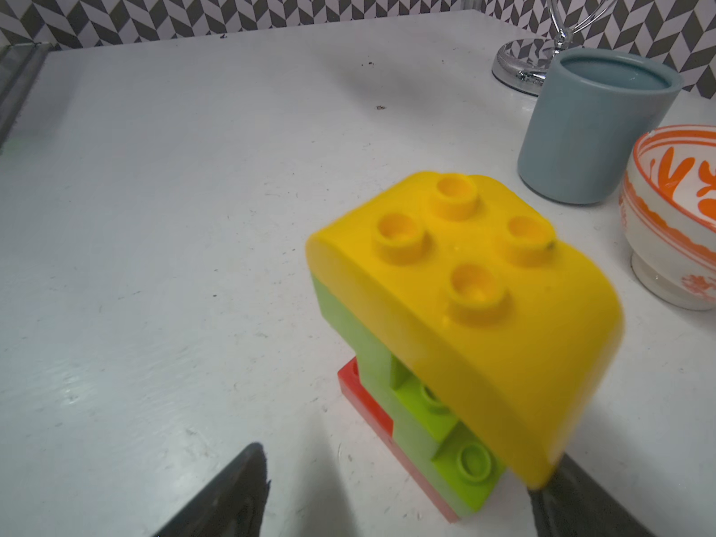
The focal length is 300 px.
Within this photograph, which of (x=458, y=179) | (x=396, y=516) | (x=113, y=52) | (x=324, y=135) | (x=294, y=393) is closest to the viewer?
(x=458, y=179)

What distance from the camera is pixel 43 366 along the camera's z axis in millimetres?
143

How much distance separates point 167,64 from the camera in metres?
0.388

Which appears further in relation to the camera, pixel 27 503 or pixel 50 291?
pixel 50 291

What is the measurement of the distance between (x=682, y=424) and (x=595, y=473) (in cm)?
5.1

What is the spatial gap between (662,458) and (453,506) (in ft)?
0.326

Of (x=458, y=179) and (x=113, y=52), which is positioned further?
(x=113, y=52)

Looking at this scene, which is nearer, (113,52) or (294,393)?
(294,393)

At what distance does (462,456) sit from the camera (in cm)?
8.1

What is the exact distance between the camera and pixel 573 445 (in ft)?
0.392

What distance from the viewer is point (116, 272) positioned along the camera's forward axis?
17.8 centimetres

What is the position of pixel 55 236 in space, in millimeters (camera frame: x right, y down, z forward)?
(-186, -18, 196)

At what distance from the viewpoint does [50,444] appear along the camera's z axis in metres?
0.123

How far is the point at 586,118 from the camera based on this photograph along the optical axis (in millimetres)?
184

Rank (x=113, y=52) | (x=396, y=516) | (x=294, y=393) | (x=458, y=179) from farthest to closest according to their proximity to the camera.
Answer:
(x=113, y=52) > (x=294, y=393) > (x=396, y=516) > (x=458, y=179)

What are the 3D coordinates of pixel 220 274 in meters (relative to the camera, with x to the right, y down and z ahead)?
(-0.078, 0.004, 0.176)

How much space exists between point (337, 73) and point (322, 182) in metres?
0.216

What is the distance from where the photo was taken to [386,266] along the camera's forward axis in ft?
0.196

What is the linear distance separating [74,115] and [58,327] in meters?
0.240

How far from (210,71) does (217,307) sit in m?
0.335

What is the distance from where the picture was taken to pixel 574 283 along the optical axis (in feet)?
0.190

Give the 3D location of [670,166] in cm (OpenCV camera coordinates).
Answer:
(19.0, -5.8, 17.5)

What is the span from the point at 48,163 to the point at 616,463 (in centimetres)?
39.8
